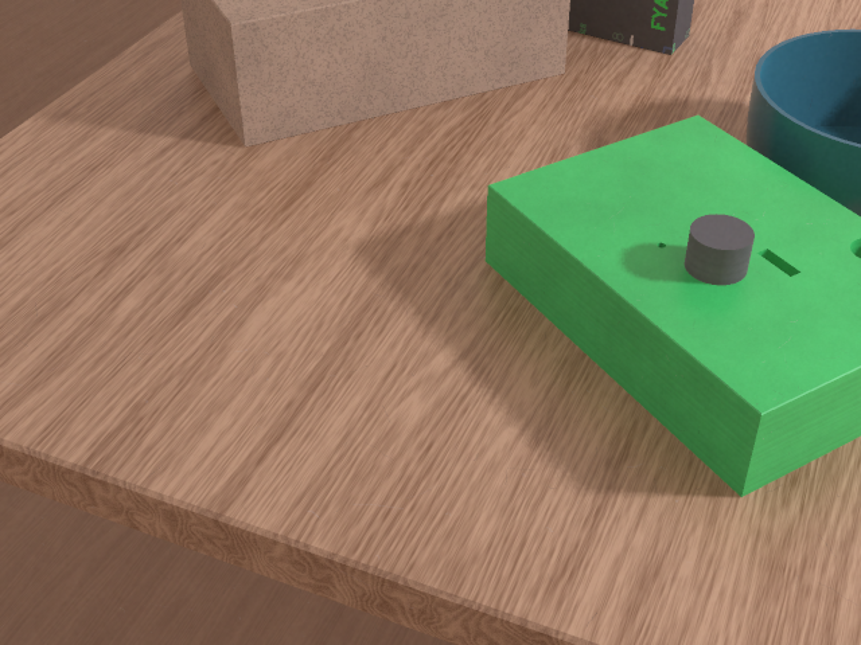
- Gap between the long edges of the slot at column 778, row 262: 7 mm
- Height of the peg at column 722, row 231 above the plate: 19 mm
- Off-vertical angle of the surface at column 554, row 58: 0 degrees
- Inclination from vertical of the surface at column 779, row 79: 3 degrees
